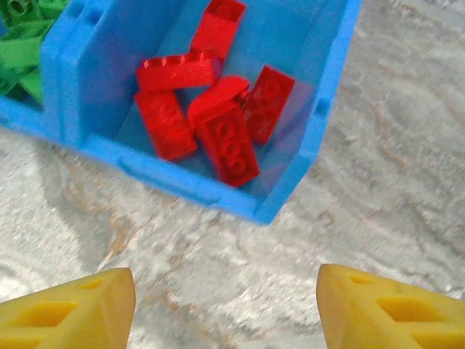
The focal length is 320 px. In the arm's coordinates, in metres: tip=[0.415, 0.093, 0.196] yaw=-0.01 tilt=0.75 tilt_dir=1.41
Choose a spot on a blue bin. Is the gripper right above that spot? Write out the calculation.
Blue bin: pixel (331, 70)
Where the gripper would land: (197, 268)
Offset right in the image ≈ 0.075 m
Offset up in the image ≈ 0.114 m
Image right, in the arm's axes = (cos(yaw), sin(yaw)) = (cos(-0.01), sin(-0.01)) = (1.000, -0.010)
Image up, in the arm's axes = (-sin(yaw), cos(yaw)) = (0.010, 1.000)
Move = offset right × image right + offset up × image up = 0.075 × (1.000, -0.010) + 0.114 × (0.010, 1.000) = (0.076, 0.113) m
Goal = tip + move = (0.415, 0.093) + (0.076, 0.113) = (0.491, 0.206) m
Length of the move = √(0.076² + 0.113²) = 0.136 m
Lined up (within 0.02 m)? 0.136 ≥ 0.02, so no
